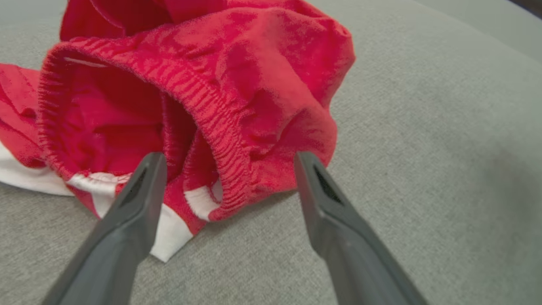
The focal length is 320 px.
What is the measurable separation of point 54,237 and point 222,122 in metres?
0.099

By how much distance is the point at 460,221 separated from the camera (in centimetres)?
22.4

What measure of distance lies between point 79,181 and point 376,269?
12.6 centimetres

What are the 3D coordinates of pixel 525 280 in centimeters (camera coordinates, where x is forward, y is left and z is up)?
(21.2, -15.7, -7.9)

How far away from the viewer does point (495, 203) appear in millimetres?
246

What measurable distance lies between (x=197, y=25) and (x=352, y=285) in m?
0.114

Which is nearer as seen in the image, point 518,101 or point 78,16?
point 78,16

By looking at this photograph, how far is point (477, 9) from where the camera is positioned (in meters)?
0.959

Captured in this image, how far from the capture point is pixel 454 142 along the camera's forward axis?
0.280 meters

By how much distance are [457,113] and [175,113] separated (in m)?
0.276

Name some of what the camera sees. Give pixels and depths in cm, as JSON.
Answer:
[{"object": "ribbed waistband", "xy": [224, 151], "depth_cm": 13.1}]

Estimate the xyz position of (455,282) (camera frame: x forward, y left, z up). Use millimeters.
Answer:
(195, -105, -74)

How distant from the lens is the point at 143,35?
0.433 ft

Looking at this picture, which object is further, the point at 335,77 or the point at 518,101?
the point at 518,101

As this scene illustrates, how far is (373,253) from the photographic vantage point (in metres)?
0.073

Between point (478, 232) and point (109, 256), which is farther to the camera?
point (478, 232)

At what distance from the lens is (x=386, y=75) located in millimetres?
327

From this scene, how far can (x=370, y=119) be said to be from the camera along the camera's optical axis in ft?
0.880
